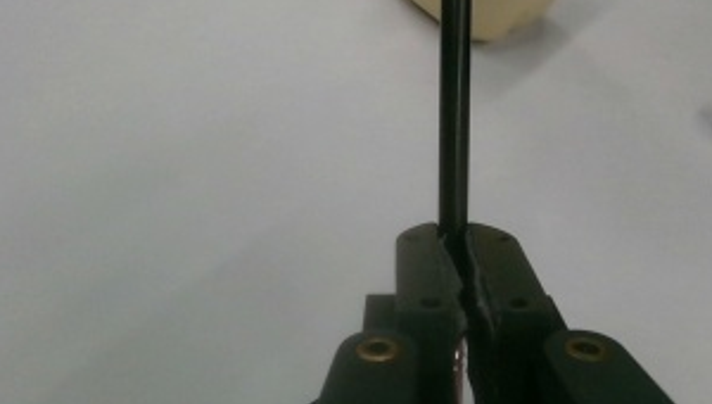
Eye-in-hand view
(1) How far off is pixel (554, 264) from whoever took this picture?
a: 206 mm
b: 390 mm
c: 109 mm
Solution: a
(2) Is pixel (615, 55) farther from the camera than pixel (250, 91), or is it the other way around?
a: pixel (250, 91)
b: pixel (615, 55)
Solution: b
(3) Which one is more in the foreground, pixel (549, 165) or pixel (205, 374)?
a: pixel (549, 165)
b: pixel (205, 374)
Solution: b
(4) Can you tell how far pixel (331, 160) is from the camera?
a: 225 mm
b: 393 mm
Solution: a
(5) I want to know how far pixel (615, 55) is from pixel (205, 374).
a: 170 mm
b: 287 mm
c: 484 mm
Solution: b
(6) Please tell me the depth of pixel (637, 331) as seen from the camera.
a: 192 mm
b: 588 mm
c: 336 mm
Solution: a
